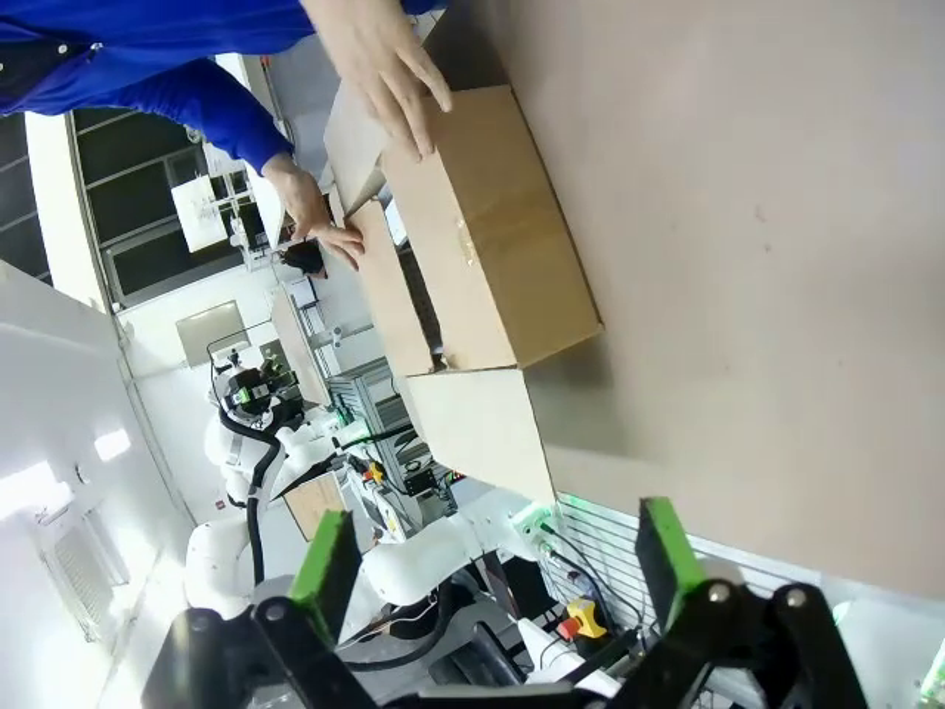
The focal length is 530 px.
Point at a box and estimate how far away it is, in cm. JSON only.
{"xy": [493, 299], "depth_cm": 43.8}
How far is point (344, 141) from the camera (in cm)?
61.8
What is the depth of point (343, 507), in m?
3.136
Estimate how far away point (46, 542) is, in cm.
212.9
